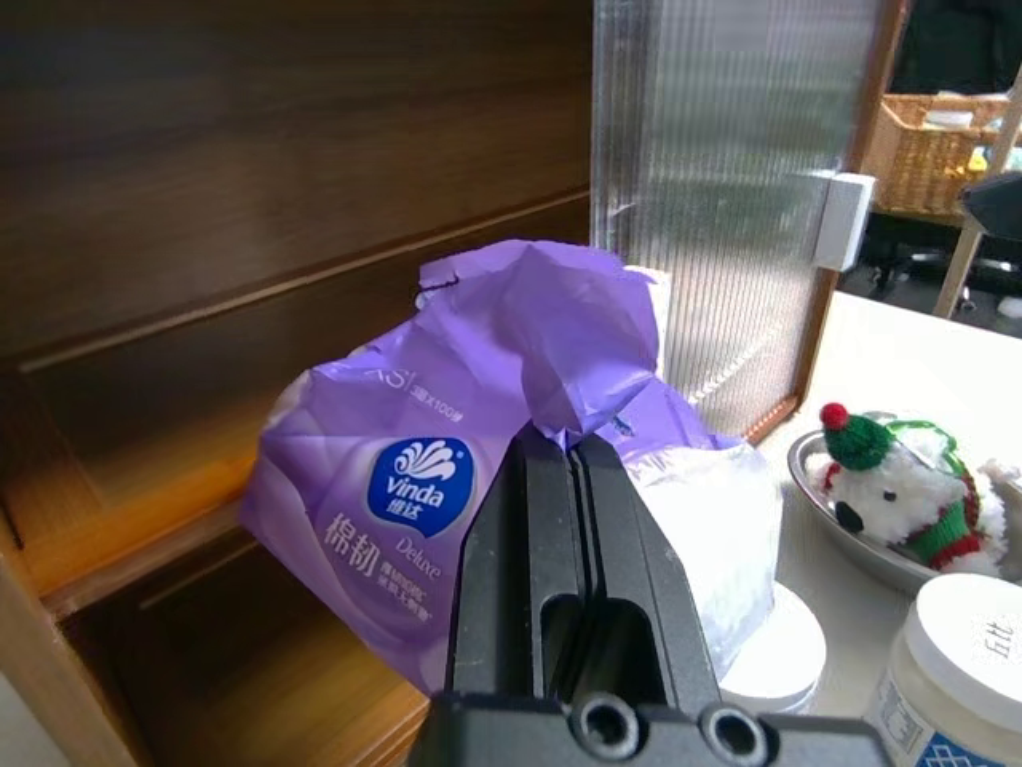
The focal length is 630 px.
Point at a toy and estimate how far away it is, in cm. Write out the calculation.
Position in the image: (899, 486)
Endpoints: (900, 546), (925, 422)
Size in the image = √((925 - 900)² + (546 - 422)²) = 126 px
True size ≈ 7.4 cm
Distance from the camera = focal length · true size / size in the image = 630 · 7.4 / 126 = 37.0 cm
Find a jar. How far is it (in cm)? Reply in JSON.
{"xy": [946, 710], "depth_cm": 23.2}
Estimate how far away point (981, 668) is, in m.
0.221
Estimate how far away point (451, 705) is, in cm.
5.5
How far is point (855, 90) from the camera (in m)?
0.350
